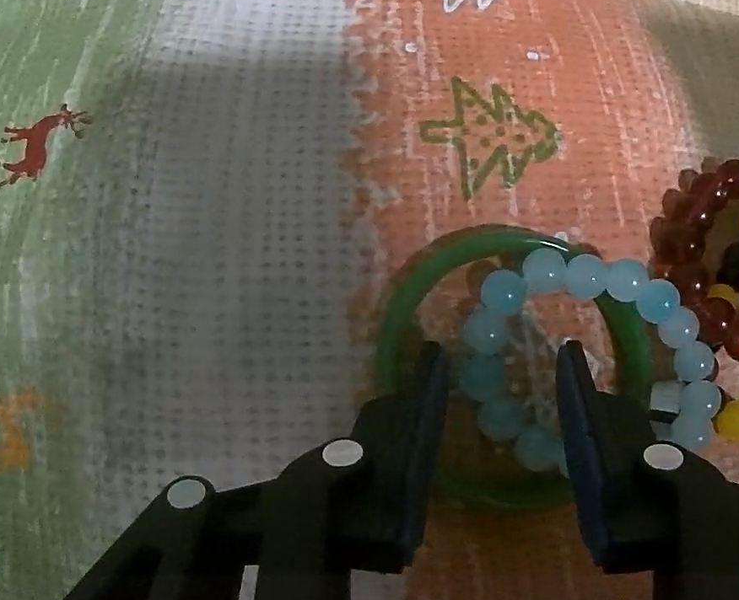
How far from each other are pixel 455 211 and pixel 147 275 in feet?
0.276

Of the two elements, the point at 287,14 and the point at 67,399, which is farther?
the point at 287,14

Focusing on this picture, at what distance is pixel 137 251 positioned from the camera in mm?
128

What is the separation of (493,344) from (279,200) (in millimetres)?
66

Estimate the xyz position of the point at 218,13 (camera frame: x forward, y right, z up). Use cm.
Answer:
(14.6, -5.5, 8.9)

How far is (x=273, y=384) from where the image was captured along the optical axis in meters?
0.122

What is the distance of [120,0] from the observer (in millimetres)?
147

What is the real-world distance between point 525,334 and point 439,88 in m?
0.076

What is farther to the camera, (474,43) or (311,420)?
(474,43)

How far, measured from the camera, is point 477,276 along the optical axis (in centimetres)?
13.2

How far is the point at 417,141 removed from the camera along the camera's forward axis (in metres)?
0.140

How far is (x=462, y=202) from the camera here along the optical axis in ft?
0.447

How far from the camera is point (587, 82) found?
0.486ft

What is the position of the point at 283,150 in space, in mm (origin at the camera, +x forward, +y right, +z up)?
(137, -25, 40)

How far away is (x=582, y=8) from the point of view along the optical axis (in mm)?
157

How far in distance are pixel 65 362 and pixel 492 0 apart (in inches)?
6.88

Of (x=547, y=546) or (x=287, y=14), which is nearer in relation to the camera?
(x=547, y=546)
